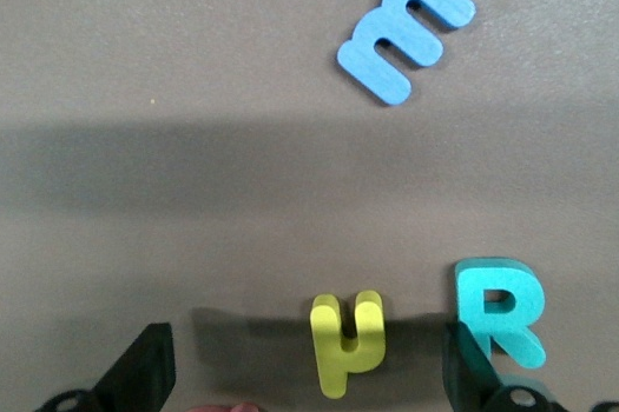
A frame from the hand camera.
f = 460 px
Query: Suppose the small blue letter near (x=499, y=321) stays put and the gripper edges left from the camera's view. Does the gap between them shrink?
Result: No.
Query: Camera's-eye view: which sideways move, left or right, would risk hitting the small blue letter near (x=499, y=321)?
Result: Right.
